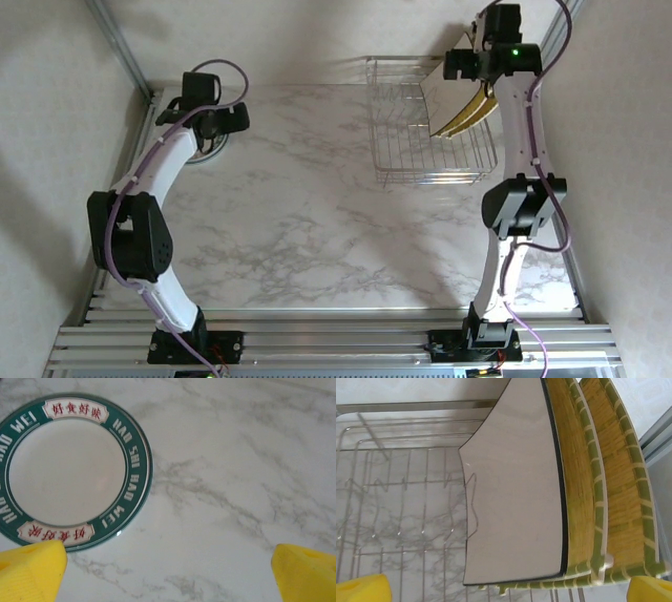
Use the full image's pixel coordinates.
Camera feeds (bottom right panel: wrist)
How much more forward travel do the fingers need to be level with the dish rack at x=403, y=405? 28.0 cm
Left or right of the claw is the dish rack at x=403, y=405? Left
